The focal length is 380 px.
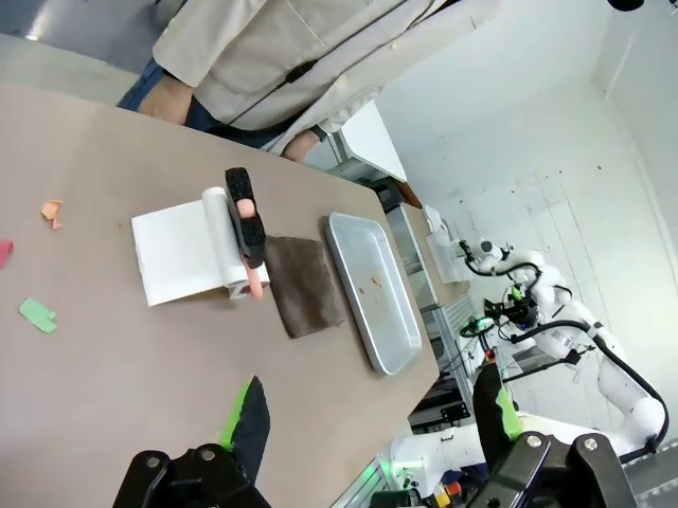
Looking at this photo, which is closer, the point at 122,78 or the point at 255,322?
the point at 255,322

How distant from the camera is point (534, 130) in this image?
10.797 feet

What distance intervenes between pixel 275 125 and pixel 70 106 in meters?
0.461

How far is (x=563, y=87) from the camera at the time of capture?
9.975 ft

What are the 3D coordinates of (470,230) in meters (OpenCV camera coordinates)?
(1.266, -0.286, 3.613)

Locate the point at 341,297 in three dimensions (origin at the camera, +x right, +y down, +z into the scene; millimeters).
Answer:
(0, 75, 744)

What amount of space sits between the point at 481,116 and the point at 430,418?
2.845m

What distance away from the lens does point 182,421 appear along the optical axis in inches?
13.83

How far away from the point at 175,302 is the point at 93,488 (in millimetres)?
226

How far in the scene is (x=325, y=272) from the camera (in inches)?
27.47

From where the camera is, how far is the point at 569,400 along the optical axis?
10.279 ft

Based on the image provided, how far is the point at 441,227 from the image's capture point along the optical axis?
2612mm

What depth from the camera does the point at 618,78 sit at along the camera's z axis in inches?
99.64

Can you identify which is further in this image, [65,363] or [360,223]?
[360,223]

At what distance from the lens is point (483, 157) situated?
353.2cm

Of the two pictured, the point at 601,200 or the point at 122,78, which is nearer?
the point at 122,78

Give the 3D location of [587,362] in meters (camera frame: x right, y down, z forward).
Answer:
(2.349, 0.985, 3.058)

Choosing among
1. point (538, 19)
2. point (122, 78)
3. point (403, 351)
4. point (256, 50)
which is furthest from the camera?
point (538, 19)

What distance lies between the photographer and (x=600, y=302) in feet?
9.974

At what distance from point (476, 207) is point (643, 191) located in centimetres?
174.5

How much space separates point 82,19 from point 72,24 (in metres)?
0.077

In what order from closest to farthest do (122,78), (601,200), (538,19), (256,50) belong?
(256,50) < (122,78) < (538,19) < (601,200)

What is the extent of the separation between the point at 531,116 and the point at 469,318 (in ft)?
7.234
